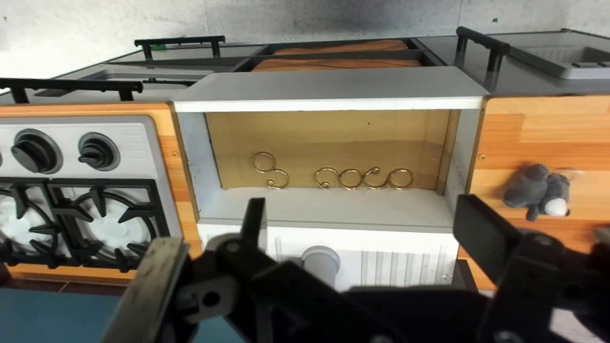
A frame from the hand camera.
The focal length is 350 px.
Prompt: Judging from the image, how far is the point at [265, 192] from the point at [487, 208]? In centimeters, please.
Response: 40.7 cm

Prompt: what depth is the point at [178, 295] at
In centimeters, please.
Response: 9.5 cm

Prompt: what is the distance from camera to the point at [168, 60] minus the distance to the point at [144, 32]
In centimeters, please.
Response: -22.5 cm

